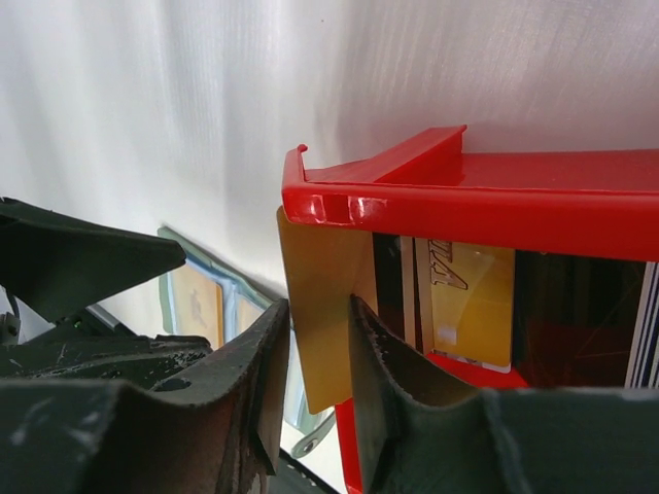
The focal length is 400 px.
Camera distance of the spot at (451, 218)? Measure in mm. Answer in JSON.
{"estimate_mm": 78}

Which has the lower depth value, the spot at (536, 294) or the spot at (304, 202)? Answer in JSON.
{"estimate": "spot at (304, 202)"}

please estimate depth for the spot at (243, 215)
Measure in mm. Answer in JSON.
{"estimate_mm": 238}

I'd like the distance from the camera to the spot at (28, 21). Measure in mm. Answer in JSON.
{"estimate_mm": 284}

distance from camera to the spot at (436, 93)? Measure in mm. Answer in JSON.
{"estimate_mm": 145}

